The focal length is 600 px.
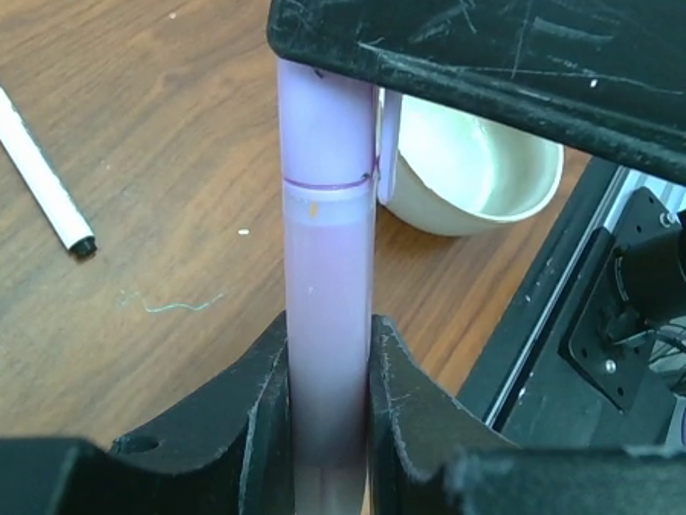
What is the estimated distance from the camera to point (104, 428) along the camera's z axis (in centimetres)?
27.5

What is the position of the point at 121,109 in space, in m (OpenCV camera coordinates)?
(-0.119, -0.080, 0.321)

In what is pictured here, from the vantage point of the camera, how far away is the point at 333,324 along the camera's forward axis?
0.329 ft

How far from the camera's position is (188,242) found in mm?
318

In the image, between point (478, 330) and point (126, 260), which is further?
point (478, 330)

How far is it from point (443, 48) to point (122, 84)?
29.4 cm

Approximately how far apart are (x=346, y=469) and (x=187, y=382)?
0.196m

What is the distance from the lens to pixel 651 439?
0.426 metres

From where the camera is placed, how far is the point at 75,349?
27.9 centimetres

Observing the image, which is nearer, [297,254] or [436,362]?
[297,254]

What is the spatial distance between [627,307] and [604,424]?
3.54 inches

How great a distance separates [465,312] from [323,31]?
334mm

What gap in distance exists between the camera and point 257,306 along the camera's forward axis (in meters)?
0.325

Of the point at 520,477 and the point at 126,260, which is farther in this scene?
the point at 126,260

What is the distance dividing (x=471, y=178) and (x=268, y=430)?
0.348m

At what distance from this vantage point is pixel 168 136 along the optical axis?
0.329 m

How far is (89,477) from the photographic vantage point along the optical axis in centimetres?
4.2

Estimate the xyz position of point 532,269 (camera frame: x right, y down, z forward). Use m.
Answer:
(0.139, 0.009, 0.433)

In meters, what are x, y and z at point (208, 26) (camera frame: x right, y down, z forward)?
(-0.083, -0.142, 0.362)

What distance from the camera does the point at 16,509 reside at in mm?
35

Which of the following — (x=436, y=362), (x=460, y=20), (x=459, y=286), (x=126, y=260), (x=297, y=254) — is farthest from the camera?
(x=459, y=286)

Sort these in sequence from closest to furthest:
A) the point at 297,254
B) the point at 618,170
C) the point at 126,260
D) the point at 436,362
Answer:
the point at 297,254 < the point at 126,260 < the point at 436,362 < the point at 618,170

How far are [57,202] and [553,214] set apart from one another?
34.8 cm
